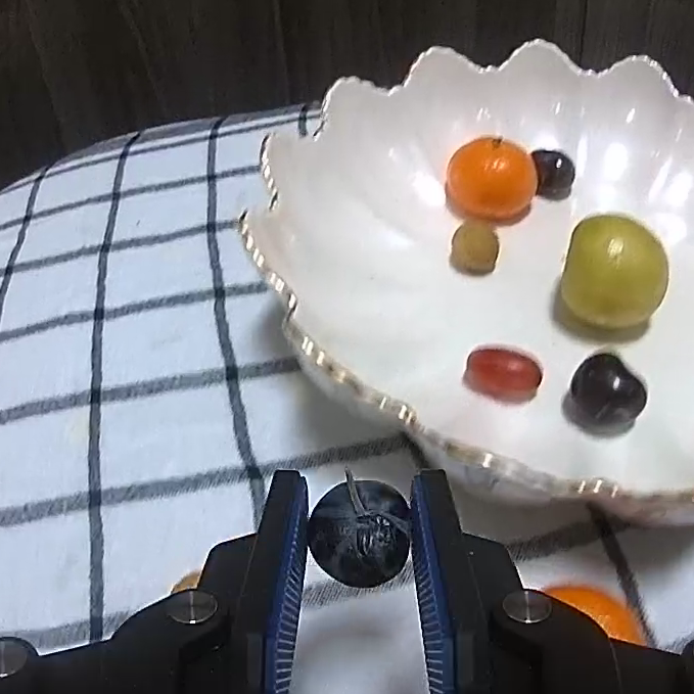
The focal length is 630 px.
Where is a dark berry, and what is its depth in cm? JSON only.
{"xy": [361, 535], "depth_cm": 11.4}
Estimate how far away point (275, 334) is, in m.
0.278
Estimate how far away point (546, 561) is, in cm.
19.6
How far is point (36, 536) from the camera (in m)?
0.207
